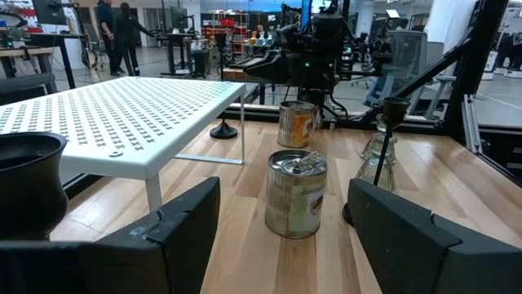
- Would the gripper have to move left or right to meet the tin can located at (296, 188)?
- Right, judging by the image.
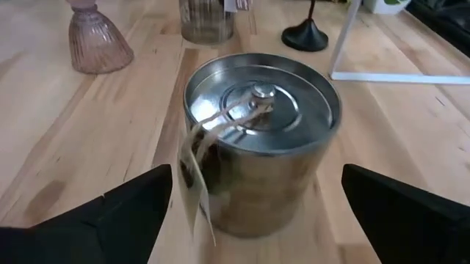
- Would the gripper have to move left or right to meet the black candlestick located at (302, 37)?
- Right, judging by the image.
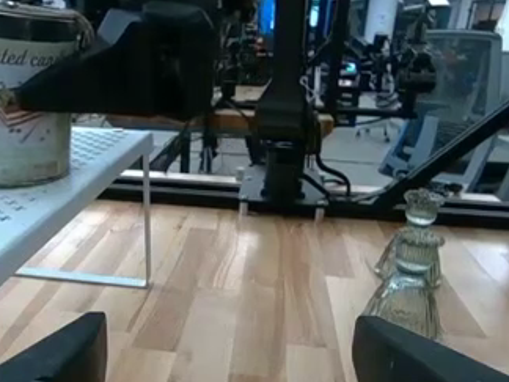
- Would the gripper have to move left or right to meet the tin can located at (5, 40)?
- Left, judging by the image.
